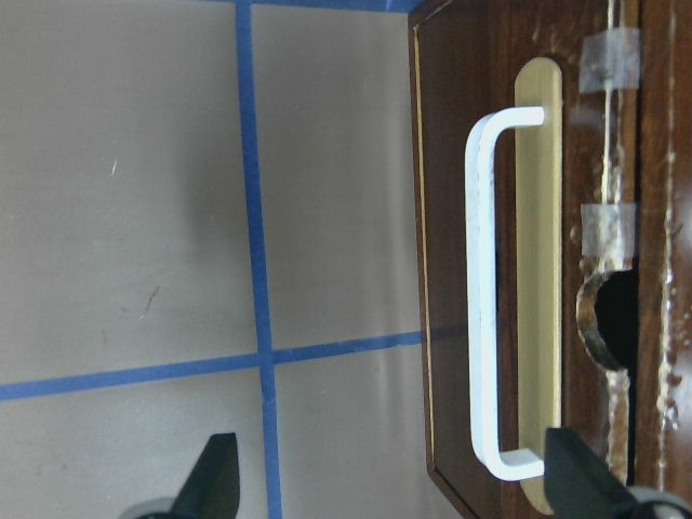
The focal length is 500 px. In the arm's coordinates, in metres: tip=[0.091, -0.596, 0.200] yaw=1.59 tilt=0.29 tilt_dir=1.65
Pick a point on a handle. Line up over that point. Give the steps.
Handle: at (510, 465)
Where the gripper would land: (285, 318)
Gap right in the image ≈ 0.078 m
Gap up in the image ≈ -0.045 m
Image right, in the arm's axes = (cos(yaw), sin(yaw)) = (cos(1.59), sin(1.59)) = (-0.019, 1.000)
Image up, in the arm's axes = (-sin(yaw), cos(yaw)) = (-1.000, -0.019)
Move = gap right × image right + gap up × image up = 0.078 × (-0.019, 1.000) + (-0.045) × (-1.000, -0.019) = (0.044, 0.079) m
New position = tip + move = (0.091, -0.596) + (0.044, 0.079) = (0.135, -0.517) m
Length of the move = √(0.044² + 0.079²) = 0.090 m
Already lined up (within 0.02 m)? 0.090 ≥ 0.02, so no
